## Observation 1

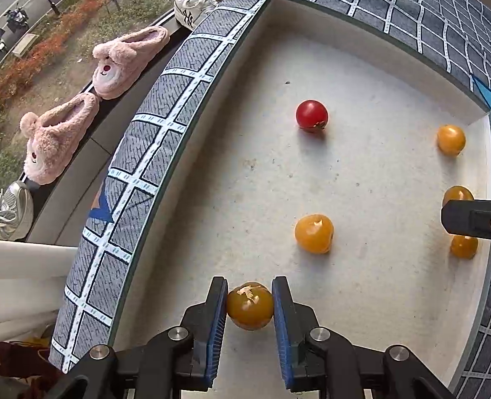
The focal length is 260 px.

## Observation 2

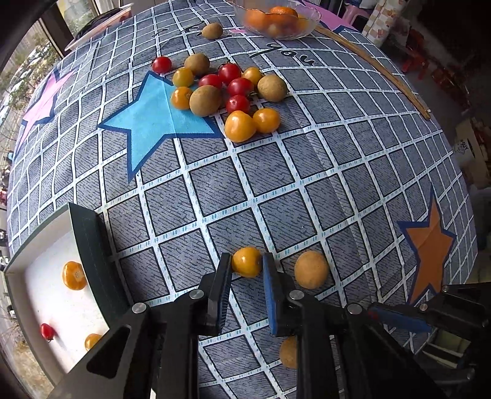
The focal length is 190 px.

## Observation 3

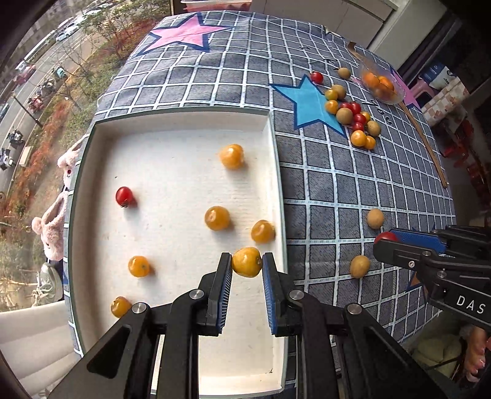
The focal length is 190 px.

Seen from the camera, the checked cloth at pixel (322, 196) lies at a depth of 0.210 m.
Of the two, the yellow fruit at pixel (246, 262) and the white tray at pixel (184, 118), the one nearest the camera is the yellow fruit.
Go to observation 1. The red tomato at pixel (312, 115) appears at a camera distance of 0.145 m.
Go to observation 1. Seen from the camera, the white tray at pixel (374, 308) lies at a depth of 0.137 m.
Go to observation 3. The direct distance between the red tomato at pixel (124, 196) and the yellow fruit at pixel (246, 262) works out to 0.139 m.
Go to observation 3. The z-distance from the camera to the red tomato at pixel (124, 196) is 0.160 m.
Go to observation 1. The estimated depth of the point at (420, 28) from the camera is 0.204 m.
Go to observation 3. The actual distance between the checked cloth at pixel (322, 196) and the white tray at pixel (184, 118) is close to 0.182 m.
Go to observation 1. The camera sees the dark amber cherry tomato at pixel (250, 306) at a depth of 0.108 m.
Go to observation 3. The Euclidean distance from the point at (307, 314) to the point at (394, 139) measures 0.371 m.
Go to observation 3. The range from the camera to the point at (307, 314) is 0.064 m.
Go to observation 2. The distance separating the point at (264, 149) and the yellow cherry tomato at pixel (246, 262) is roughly 0.089 m.
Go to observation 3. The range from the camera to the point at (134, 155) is 0.187 m.
